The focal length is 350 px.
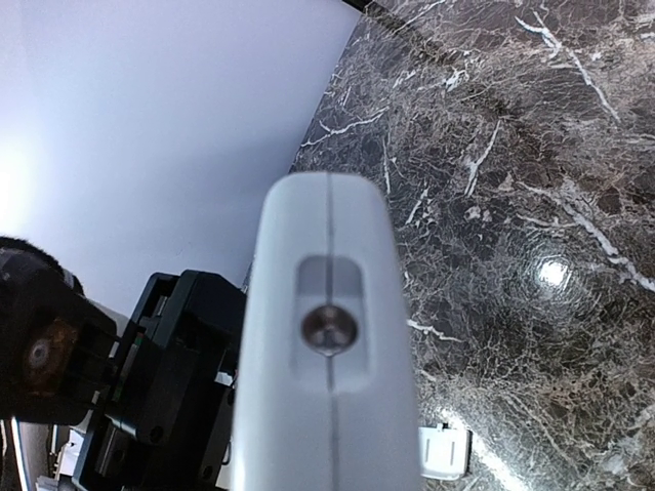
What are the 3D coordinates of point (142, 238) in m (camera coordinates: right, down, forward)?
(-0.388, -0.015, 0.671)

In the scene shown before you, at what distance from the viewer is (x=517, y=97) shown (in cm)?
24.4

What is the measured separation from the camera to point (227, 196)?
2.323 ft

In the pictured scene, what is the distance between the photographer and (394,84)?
42.9 centimetres

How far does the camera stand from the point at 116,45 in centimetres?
52.7

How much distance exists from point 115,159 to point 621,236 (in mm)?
761

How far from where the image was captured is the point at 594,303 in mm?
157

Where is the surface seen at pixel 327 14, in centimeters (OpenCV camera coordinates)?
(0.3, -50.7, 66.1)

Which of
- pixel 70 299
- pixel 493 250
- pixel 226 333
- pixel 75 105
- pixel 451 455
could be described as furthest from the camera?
pixel 75 105

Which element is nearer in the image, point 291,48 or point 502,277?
point 502,277

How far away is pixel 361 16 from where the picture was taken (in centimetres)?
63.6

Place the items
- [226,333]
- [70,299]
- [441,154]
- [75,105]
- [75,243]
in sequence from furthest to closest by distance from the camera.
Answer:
[75,243] > [75,105] > [441,154] > [226,333] > [70,299]

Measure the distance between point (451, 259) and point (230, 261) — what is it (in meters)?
0.582

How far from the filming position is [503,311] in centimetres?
21.0

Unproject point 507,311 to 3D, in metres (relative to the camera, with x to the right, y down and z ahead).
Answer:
(0.118, 0.043, 0.207)

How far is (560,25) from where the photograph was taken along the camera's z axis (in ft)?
0.691

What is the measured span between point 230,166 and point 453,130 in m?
0.503

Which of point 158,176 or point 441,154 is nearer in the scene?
point 441,154

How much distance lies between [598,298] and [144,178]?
28.65 inches

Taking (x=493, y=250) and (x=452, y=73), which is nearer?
(x=493, y=250)

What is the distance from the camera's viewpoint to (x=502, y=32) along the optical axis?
0.891 feet

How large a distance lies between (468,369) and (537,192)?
13.0 cm

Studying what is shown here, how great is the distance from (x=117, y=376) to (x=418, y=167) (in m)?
0.311
